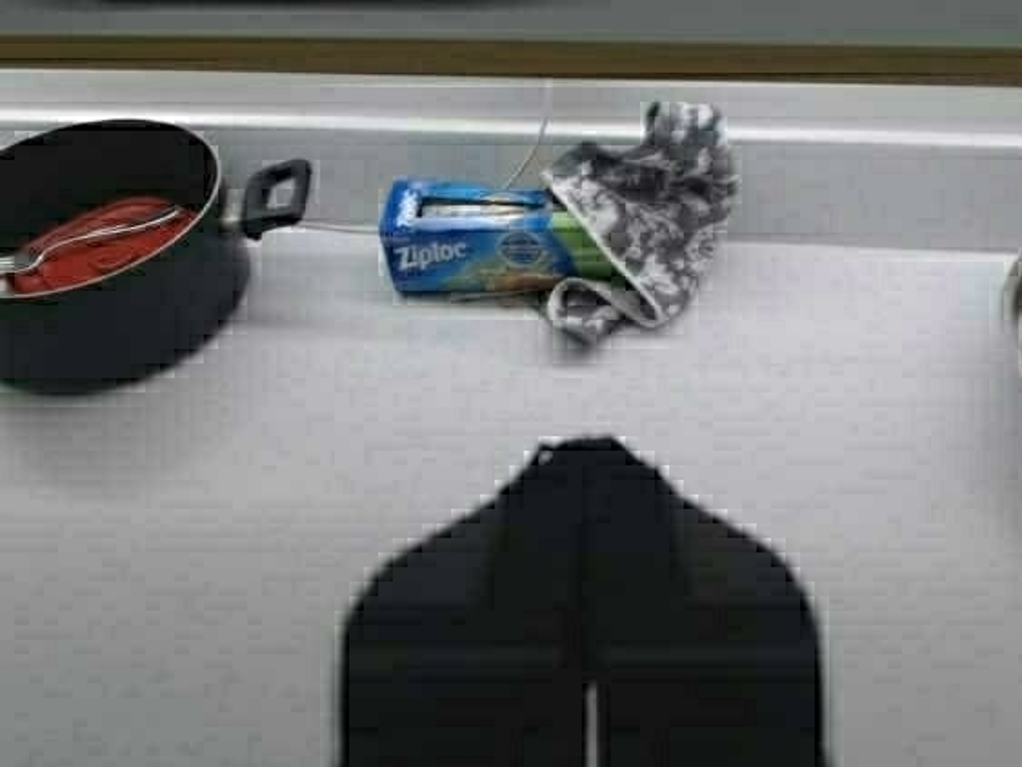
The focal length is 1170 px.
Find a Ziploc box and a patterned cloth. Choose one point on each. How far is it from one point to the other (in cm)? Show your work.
Ziploc box: at (450, 235), depth ≈ 85.5 cm
Patterned cloth: at (657, 200), depth ≈ 84.4 cm
Difference across the image ≈ 15.3 cm
Depth difference = 85.5 - 84.4 = 1.1 cm
Straight-line distance = √(difference across the image² + depth difference²) = √(15.3² + 1.1²) = 15.3 cm
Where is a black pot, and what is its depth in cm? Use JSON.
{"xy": [99, 335], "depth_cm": 80.8}
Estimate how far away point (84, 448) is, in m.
0.81
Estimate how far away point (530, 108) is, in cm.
88.2
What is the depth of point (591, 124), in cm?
87.6
